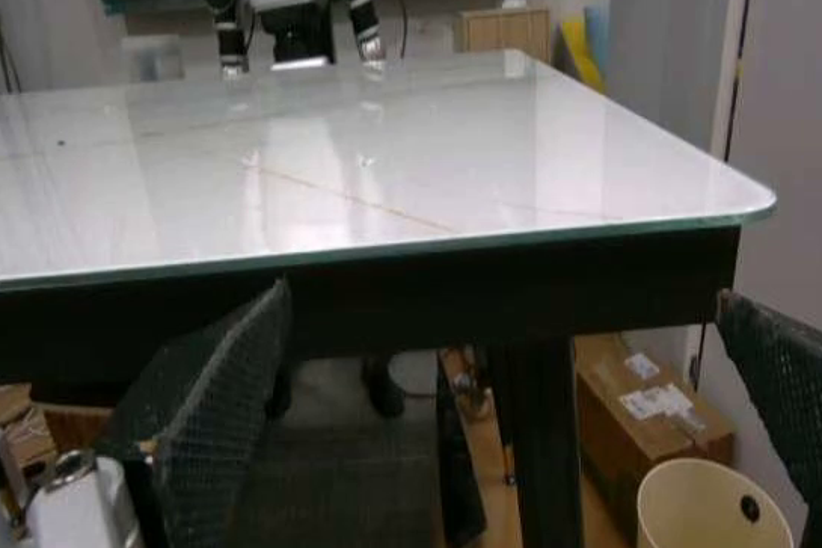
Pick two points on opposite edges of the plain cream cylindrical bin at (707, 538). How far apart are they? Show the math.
Actual size ≈ 22.8 cm
Opposite edges: (638, 538), (791, 538)
Size in pixels = 791 - 638 = 153 px
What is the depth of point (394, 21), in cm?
225.7
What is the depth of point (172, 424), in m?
0.074
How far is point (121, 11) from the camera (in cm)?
211.6
